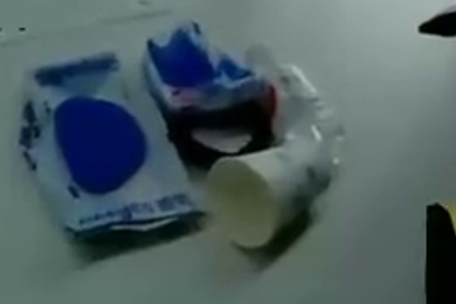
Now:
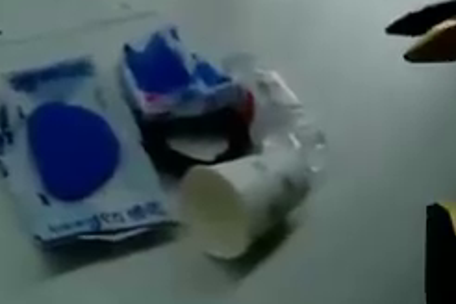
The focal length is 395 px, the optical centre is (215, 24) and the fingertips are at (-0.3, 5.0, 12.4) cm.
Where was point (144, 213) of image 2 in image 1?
[173, 203]
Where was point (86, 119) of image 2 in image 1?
[112, 113]
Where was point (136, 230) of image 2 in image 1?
[165, 221]
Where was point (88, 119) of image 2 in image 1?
[114, 113]
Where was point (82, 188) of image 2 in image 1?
[111, 180]
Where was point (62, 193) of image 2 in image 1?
[90, 186]
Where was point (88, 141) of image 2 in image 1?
[114, 135]
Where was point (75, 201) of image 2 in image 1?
[104, 193]
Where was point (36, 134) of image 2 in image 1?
[62, 128]
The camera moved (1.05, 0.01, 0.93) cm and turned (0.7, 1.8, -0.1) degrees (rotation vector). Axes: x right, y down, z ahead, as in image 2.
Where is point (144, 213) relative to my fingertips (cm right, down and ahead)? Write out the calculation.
Same point in image 1: (173, 203)
Lens distortion: too large to triangulate
Depth: about 26.6 cm
Right of the camera: about -5.2 cm
Down from the camera: about 13.9 cm
Offset = (right, down, depth) - fingertips = (-5.2, 13.9, 26.6) - (-0.3, 5.0, 12.4) = (-4.9, 8.9, 14.2) cm
Would closing now pinch that exact spot? no
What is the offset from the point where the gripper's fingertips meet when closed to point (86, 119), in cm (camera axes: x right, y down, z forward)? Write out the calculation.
Same point in image 1: (112, 113)
Lens distortion: too large to triangulate
Depth: about 34.7 cm
Right of the camera: about -12.1 cm
Down from the camera: about 8.8 cm
Offset = (right, down, depth) - fingertips = (-12.1, 8.8, 34.7) - (-0.3, 5.0, 12.4) = (-11.8, 3.8, 22.3) cm
Would closing now pinch that exact spot? no
